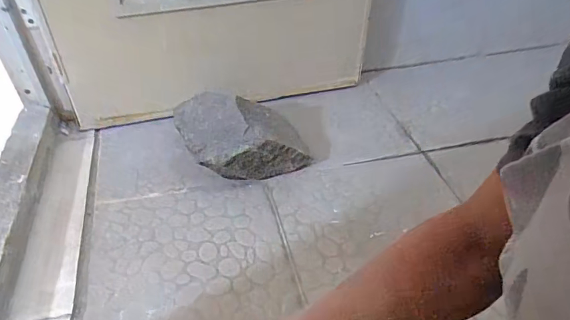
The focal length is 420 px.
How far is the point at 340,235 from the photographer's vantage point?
638mm

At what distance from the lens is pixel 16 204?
597 millimetres

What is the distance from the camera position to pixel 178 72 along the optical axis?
0.904 meters

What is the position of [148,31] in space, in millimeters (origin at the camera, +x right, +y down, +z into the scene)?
(-254, -237, 770)

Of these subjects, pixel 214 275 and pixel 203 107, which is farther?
pixel 203 107

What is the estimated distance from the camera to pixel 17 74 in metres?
0.762

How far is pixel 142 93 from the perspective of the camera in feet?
2.928

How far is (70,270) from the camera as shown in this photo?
0.564 meters

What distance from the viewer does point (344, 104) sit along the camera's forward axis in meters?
0.926

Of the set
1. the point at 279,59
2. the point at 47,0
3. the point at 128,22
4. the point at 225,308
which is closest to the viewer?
the point at 225,308

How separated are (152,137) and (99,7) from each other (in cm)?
24.4

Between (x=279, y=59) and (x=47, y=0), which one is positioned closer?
(x=47, y=0)

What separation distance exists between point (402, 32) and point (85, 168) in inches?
31.36

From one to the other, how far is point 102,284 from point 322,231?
13.08 inches

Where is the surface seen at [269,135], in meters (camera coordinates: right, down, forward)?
(-0.027, -0.040, 0.697)

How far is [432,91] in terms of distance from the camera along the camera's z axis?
0.945m

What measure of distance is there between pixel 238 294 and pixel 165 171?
287 mm

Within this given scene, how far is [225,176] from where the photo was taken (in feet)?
2.334

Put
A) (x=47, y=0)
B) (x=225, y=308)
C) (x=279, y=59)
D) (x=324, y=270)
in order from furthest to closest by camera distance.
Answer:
(x=279, y=59), (x=47, y=0), (x=324, y=270), (x=225, y=308)

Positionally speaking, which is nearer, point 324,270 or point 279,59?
point 324,270

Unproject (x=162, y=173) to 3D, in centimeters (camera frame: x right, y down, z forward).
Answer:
(-22.0, 2.4, 73.3)

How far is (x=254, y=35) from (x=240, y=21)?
8.1 centimetres

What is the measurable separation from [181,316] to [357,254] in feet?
0.870
